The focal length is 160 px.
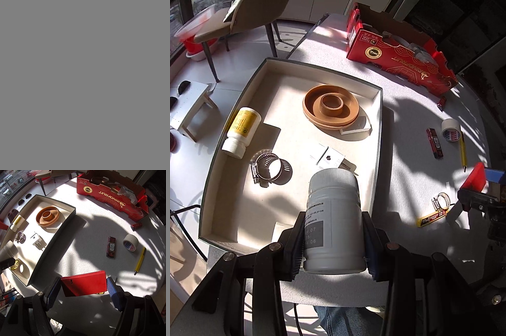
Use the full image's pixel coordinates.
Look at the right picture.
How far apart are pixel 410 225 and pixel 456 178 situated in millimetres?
190

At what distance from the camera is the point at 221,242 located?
140mm

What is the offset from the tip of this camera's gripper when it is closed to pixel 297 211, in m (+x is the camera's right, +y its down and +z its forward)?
(-0.048, 0.014, 0.064)

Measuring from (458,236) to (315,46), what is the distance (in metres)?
0.55

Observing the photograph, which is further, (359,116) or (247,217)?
(359,116)

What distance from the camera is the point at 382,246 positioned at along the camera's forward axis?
7.7 centimetres

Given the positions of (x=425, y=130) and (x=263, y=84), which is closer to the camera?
(x=263, y=84)

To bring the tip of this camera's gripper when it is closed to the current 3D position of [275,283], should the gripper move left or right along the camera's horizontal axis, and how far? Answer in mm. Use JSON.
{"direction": "left", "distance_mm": 22}

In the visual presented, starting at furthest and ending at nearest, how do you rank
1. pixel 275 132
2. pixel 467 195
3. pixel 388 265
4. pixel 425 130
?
pixel 425 130, pixel 275 132, pixel 467 195, pixel 388 265

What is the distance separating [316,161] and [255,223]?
0.370 ft

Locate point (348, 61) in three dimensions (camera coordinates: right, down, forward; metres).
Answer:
(0.024, -0.234, 0.291)

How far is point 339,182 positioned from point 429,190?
0.24 meters

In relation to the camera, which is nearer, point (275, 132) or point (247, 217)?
point (247, 217)

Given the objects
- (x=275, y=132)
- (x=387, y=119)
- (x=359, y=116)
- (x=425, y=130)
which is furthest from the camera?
(x=425, y=130)

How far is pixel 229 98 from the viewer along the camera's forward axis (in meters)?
0.71

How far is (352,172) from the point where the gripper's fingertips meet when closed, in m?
0.11

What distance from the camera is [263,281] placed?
0.05 meters

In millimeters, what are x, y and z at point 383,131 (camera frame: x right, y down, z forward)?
(79, -65, 266)

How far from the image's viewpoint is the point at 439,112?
0.34 metres

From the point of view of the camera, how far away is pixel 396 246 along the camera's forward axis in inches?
2.95

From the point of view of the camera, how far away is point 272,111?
0.698 feet

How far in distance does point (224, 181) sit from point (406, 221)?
0.934ft

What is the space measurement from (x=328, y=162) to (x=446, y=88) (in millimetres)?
392

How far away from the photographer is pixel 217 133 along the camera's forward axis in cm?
65.3

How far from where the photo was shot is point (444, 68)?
0.31 meters

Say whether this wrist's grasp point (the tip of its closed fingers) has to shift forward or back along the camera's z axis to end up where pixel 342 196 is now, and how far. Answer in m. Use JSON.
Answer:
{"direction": "back", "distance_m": 0.031}

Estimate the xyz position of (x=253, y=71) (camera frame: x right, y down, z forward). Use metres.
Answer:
(-0.538, -0.637, 0.790)
